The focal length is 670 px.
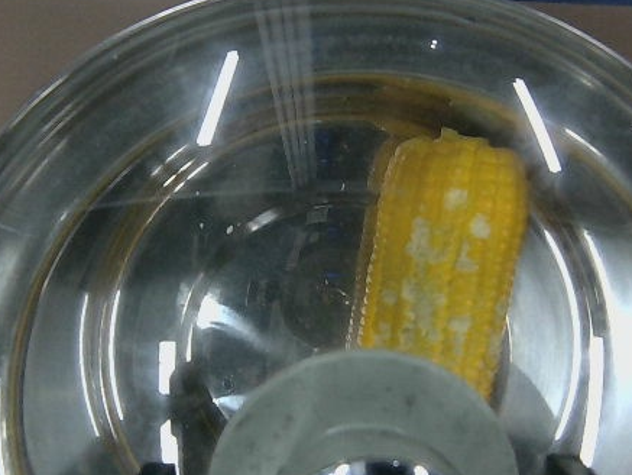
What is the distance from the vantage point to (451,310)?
0.219 meters

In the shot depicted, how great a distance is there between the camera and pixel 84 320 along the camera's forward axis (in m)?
0.230

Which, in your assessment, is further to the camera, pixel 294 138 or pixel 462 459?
pixel 294 138

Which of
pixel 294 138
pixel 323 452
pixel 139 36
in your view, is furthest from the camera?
pixel 294 138

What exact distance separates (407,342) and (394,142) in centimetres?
7.0

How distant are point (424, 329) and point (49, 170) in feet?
0.408

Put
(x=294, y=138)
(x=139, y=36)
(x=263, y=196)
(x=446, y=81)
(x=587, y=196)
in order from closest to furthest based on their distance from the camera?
(x=139, y=36), (x=446, y=81), (x=587, y=196), (x=294, y=138), (x=263, y=196)

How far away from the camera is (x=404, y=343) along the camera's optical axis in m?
0.223

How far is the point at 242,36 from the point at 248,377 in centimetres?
15.1

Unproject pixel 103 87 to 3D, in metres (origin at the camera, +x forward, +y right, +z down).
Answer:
(0.169, -0.054, -0.038)

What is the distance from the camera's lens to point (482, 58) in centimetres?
17.8

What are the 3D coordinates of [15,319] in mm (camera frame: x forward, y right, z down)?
(191, -86, 23)

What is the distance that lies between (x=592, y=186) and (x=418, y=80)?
63 mm

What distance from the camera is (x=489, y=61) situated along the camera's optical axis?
17.8 centimetres

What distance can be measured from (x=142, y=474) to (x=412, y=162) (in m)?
0.132

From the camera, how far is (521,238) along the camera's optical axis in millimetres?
223

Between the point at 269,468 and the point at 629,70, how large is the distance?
0.429ft

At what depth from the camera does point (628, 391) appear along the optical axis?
9.09 inches

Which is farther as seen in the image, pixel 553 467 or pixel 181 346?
pixel 181 346

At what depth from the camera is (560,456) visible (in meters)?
0.148

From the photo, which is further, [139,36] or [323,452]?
[139,36]

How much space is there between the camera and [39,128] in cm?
16.9

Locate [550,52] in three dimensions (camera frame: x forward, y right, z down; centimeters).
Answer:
(17.2, 6.0, -4.7)
